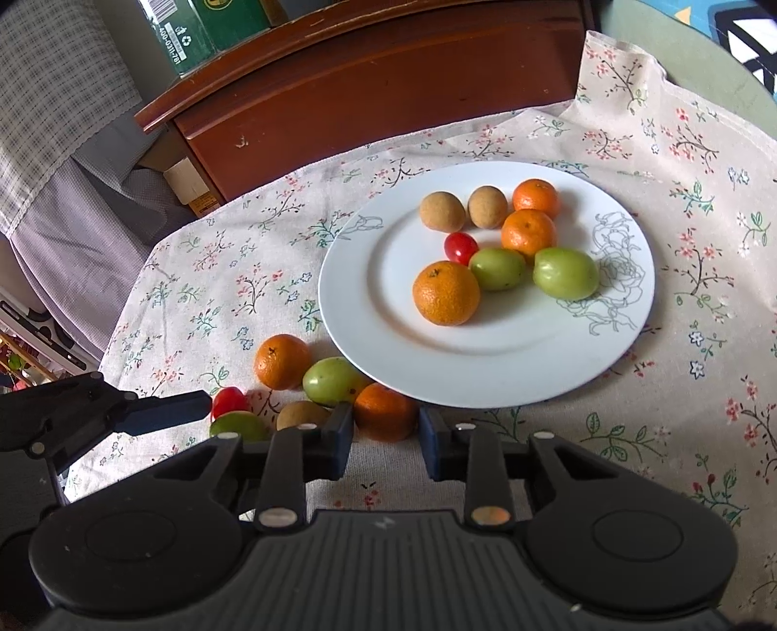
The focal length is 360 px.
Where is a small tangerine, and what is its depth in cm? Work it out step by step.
Position in the image: (386, 413)
Edges: (373, 440), (396, 392)
Size in the image = √((396 − 373)² + (440 − 392)²) = 53 px
Physical size ≈ 2.4 cm
Depth = focal length × physical size ÷ size in the image = 360 × 2.4 ÷ 53 = 16.3 cm
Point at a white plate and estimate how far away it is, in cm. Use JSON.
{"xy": [486, 369], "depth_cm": 16.1}
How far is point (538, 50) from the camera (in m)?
0.245
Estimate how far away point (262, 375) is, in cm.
19.7
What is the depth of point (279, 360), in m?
0.194
